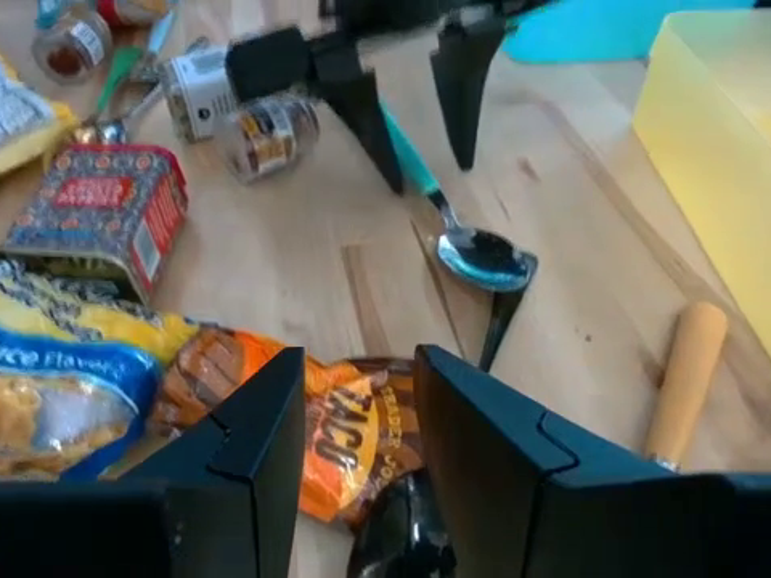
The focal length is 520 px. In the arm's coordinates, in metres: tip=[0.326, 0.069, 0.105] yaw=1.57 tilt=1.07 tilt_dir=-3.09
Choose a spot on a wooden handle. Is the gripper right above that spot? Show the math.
Wooden handle: pixel (699, 337)
Going straight down, the gripper lands at: (375, 523)
Gap right in the picture ≈ 0.153 m
Gap up in the picture ≈ 0.079 m
Picture right, in the arm's axes = (cos(yaw), sin(yaw)) = (cos(1.57), sin(1.57)) = (0.001, 1.000)
Picture up, in the arm's axes = (-sin(yaw), cos(yaw)) = (-1.000, 0.001)
Move = gap right × picture right + gap up × picture up = 0.153 × (0.001, 1.000) + 0.079 × (-1.000, 0.001) = (-0.079, 0.153) m
Target = tip + move = (0.326, 0.069) + (-0.079, 0.153) = (0.247, 0.222) m
Length of the move = √((-0.079)² + 0.153²) = 0.172 m
Lined up (within 0.02 m)? 0.172 ≥ 0.02, so no
